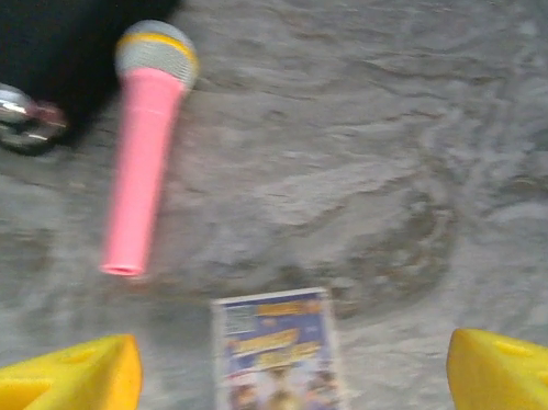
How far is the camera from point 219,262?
26.0cm

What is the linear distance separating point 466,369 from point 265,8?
0.357 metres

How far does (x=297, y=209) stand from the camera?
0.275 metres

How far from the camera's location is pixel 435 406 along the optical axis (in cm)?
21.7

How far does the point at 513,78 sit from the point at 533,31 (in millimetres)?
64

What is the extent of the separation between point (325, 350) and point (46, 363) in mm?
157

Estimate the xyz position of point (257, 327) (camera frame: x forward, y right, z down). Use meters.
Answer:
(0.222, -0.008, 0.063)

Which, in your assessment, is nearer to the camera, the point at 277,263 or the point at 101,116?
the point at 277,263

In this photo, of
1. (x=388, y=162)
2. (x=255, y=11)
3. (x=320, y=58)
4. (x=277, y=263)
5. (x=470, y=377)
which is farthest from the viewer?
(x=255, y=11)

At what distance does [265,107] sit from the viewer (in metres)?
0.317

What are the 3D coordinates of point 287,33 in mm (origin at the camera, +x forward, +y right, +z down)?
(356, 11, -145)

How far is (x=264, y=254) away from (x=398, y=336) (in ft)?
0.292

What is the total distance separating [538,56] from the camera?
1.096ft

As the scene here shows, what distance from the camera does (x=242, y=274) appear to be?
0.256m

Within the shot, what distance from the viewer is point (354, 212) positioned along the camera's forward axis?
27.3 centimetres

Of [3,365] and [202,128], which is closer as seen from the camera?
[3,365]

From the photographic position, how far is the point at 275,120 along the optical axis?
1.020 feet

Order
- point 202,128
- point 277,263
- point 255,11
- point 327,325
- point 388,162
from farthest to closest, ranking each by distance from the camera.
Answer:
point 255,11 → point 202,128 → point 388,162 → point 277,263 → point 327,325

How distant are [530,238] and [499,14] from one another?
21.7 centimetres

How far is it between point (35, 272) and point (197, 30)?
0.746 ft

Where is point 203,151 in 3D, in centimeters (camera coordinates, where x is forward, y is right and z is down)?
(30.0, -4.9, -3.7)

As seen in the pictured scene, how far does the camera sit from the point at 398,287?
0.248 metres

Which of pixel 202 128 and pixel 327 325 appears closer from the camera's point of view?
pixel 327 325
